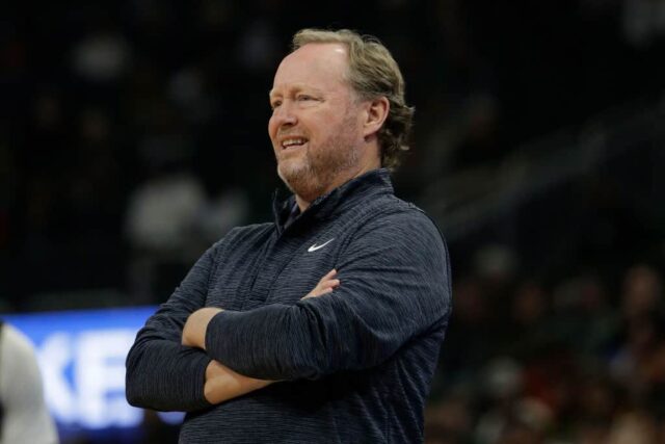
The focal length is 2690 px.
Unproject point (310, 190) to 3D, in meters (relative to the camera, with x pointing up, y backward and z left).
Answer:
(0.08, -7.27, 0.06)

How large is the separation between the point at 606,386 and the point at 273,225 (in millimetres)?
8993

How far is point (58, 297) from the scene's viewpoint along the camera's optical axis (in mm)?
22750

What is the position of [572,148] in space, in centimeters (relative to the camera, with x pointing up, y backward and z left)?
(69, -2498, -223)

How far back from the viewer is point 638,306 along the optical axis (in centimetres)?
1769

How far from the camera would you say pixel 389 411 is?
6691 millimetres

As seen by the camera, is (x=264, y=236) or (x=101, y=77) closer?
(x=264, y=236)

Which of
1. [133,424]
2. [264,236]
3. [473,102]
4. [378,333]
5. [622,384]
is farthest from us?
[473,102]

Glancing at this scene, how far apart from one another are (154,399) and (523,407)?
10.4 m

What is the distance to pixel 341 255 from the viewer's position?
6.81 metres

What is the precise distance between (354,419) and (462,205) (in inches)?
703

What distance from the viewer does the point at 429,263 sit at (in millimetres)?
6785

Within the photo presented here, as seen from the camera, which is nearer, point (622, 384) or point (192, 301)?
point (192, 301)

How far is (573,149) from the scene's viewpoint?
24.7 m

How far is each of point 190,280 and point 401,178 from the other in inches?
718

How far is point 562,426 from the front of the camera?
16797 millimetres

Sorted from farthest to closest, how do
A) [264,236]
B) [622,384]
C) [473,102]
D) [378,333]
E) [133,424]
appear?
1. [473,102]
2. [133,424]
3. [622,384]
4. [264,236]
5. [378,333]

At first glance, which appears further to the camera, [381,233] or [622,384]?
[622,384]

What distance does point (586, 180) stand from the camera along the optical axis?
2355 cm

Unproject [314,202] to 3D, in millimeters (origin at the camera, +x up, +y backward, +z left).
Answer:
(53, -7176, 49)

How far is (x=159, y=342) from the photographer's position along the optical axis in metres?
7.12

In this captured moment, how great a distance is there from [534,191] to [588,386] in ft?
23.7

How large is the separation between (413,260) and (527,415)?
10194mm
